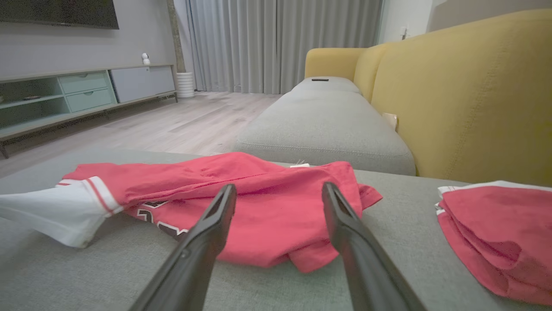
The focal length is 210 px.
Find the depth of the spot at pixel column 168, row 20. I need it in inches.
Its depth is about 119.2 in.
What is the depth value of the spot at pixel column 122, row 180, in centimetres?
About 25.6 cm from the camera.
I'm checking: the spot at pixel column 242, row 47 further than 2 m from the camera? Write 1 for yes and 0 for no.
1
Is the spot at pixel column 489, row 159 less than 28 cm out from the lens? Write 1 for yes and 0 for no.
0
